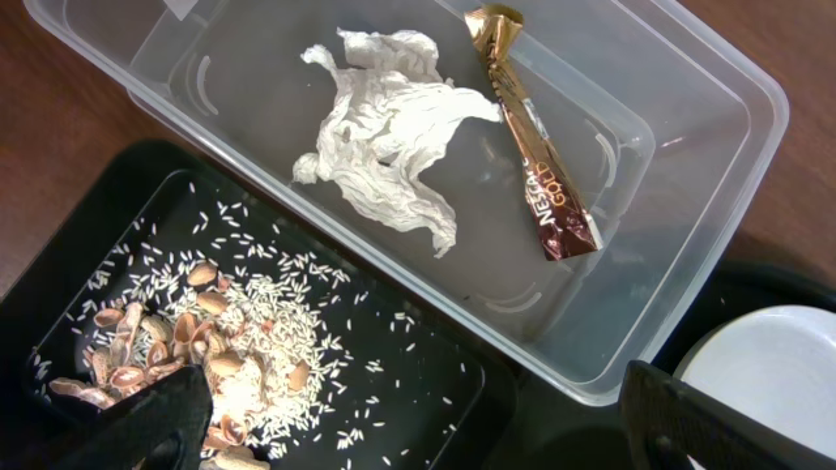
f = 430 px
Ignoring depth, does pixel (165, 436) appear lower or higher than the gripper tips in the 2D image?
lower
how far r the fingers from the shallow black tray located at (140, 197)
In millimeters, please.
253
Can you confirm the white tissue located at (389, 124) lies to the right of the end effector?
no
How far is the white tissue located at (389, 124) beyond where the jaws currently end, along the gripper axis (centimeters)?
17.9
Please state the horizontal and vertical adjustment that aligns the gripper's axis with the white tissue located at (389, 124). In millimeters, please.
17 left; 22 up
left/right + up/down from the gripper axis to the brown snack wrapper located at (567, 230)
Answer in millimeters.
95 right; 43 down
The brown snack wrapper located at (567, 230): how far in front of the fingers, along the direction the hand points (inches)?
6.9
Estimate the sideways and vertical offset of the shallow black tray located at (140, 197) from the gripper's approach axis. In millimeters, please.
177 left; 23 down
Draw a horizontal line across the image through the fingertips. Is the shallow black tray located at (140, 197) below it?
no
